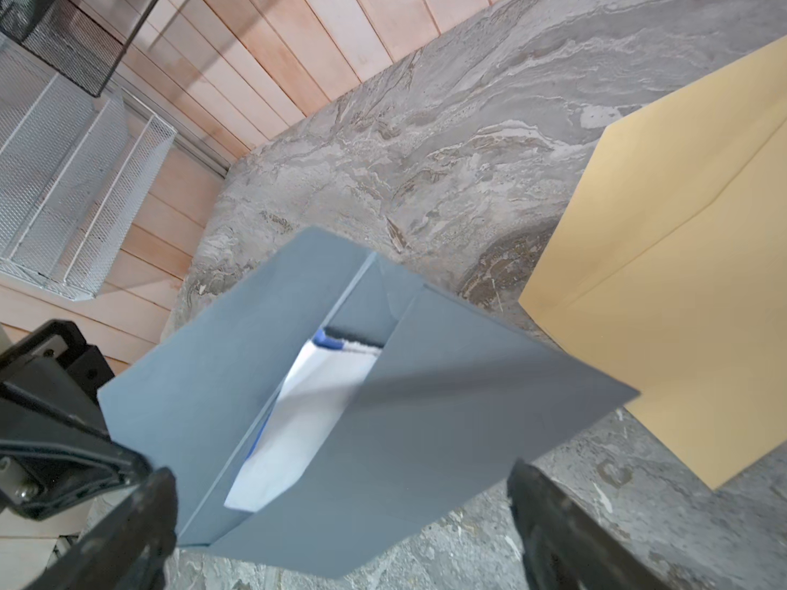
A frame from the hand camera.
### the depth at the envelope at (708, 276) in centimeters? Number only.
19.9

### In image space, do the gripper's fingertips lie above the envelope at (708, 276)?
no

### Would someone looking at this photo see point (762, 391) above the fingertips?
yes

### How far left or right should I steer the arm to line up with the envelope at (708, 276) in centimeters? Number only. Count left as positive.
-19.8

